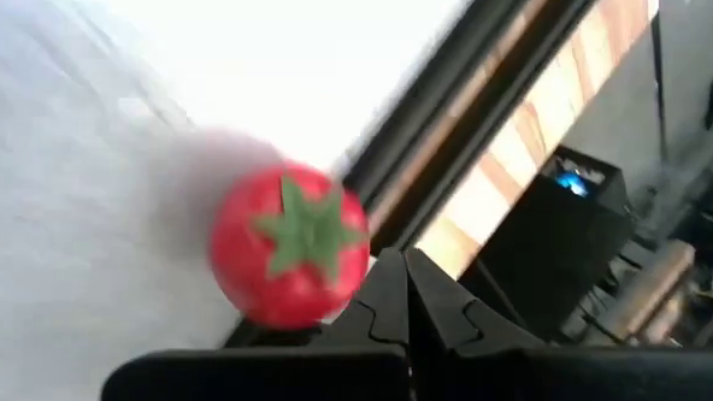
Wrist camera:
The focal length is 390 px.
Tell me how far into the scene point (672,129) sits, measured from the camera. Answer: roughly 2.899 metres
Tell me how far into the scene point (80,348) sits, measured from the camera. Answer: roughly 0.187 metres
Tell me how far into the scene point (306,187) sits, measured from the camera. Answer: roughly 0.158 metres
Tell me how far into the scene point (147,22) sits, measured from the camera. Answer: roughly 0.143 metres
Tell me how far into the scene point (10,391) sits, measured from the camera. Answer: roughly 0.177 metres
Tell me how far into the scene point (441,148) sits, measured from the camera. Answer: roughly 0.262 metres
